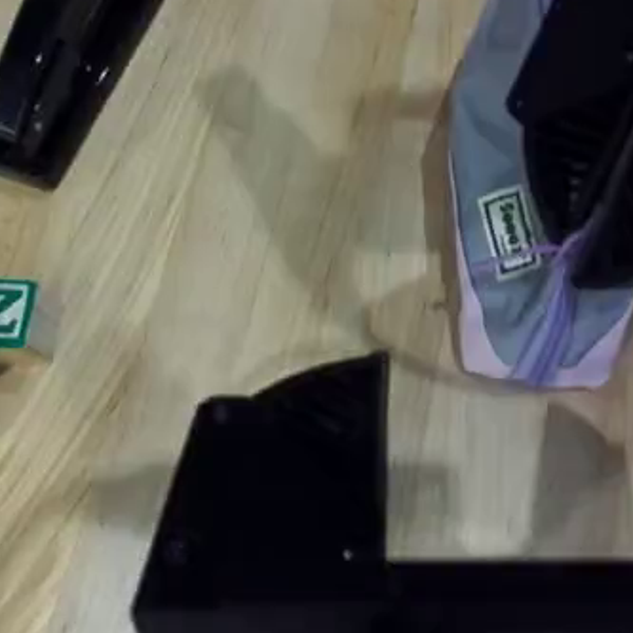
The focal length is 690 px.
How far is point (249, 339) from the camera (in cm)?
32.3
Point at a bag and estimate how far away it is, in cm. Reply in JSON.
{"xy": [540, 327], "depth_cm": 27.7}
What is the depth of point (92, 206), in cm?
33.6
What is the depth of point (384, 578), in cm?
9.8
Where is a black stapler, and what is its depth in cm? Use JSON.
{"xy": [88, 8], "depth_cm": 32.6}
